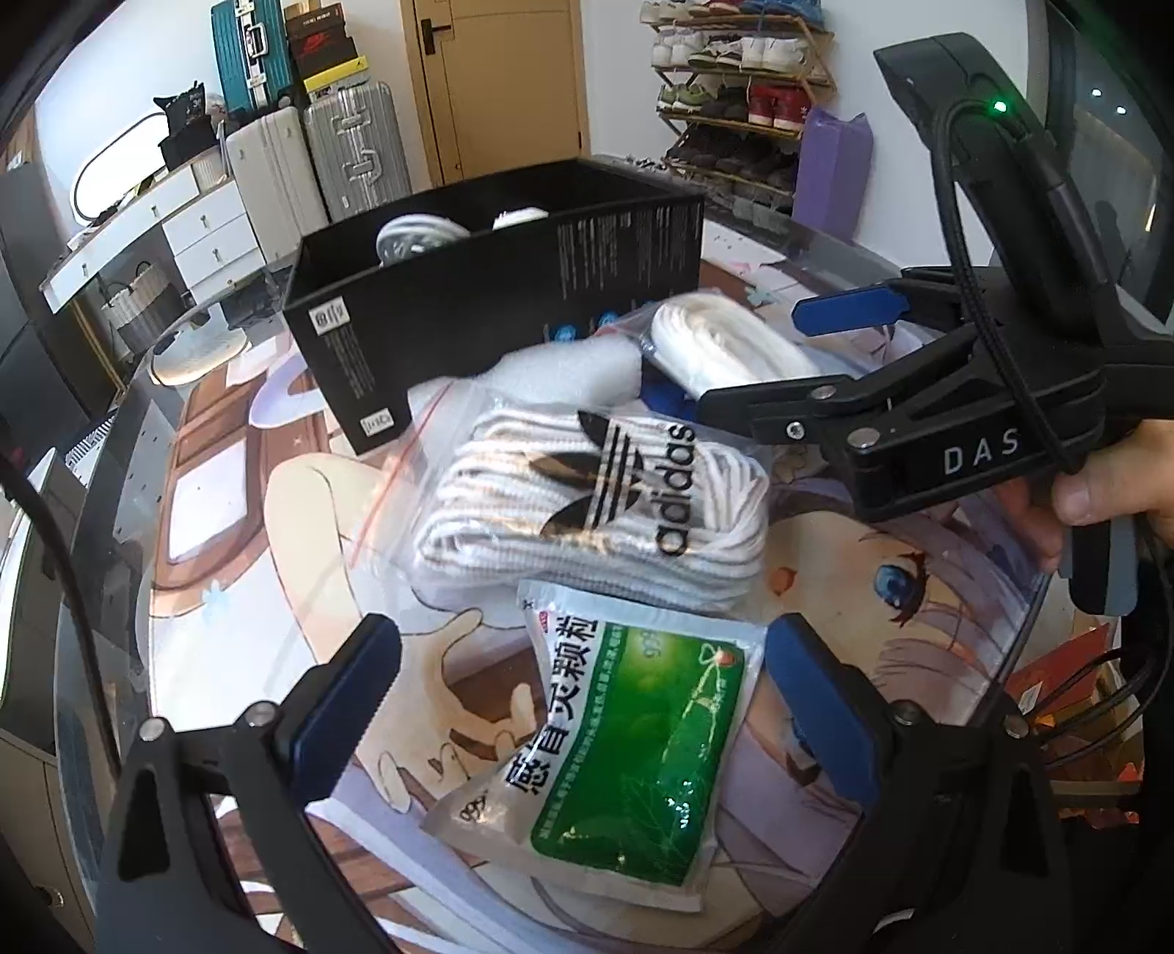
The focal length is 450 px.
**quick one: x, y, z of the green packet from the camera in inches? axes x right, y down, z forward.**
(0.2, 2.8, 3.3)

